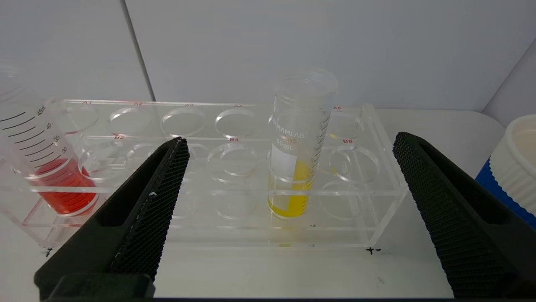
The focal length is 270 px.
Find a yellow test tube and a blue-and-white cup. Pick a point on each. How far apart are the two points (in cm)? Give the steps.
Yellow test tube: at (298, 147), depth ≈ 13.8 cm
Blue-and-white cup: at (513, 167), depth ≈ 14.7 cm
Difference in the image plane ≈ 11.9 cm
Depth difference = 14.7 − 13.8 = 0.9 cm
Straight-line distance = √(difference in the image plane² + depth difference²) = √(11.9² + 0.9²) = 11.9 cm
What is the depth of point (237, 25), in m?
0.259
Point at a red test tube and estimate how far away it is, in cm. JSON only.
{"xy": [50, 167], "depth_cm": 15.3}
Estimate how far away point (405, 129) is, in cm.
30.2
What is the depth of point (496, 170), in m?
0.160
